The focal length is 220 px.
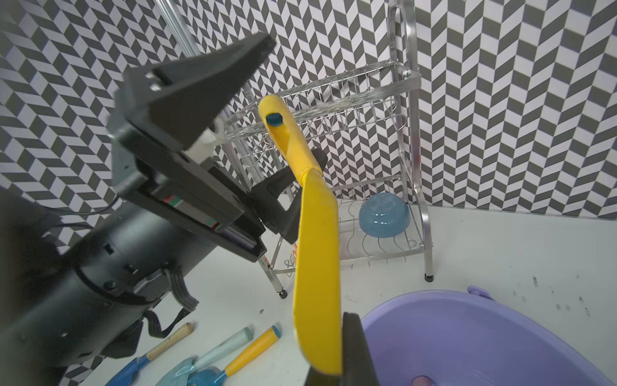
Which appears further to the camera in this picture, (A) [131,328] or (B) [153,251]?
(A) [131,328]

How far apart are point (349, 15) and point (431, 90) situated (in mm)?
203

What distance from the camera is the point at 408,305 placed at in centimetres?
22.1

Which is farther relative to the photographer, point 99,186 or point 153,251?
point 99,186

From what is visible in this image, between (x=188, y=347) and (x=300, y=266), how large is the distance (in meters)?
0.52

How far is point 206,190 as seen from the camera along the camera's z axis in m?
0.11

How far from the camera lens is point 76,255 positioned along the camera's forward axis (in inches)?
4.51

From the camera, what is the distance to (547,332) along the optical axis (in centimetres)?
17.1

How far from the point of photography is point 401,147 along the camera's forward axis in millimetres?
504

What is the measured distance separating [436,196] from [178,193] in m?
0.56

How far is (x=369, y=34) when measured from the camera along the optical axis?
0.41m

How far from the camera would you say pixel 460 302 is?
0.21 meters

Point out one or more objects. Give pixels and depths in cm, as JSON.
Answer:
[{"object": "blue bowl", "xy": [384, 213], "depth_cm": 44.6}, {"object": "wooden handle", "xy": [163, 344], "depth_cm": 44.1}, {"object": "blue fork", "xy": [254, 347], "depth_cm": 38.1}]

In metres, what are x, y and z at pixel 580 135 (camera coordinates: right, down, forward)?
(0.426, -0.107, 0.358)

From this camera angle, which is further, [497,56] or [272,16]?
[272,16]

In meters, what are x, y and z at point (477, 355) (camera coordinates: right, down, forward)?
(0.164, 0.155, 0.234)

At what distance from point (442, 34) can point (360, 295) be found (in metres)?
0.46

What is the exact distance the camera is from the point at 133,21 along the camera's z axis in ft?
1.68
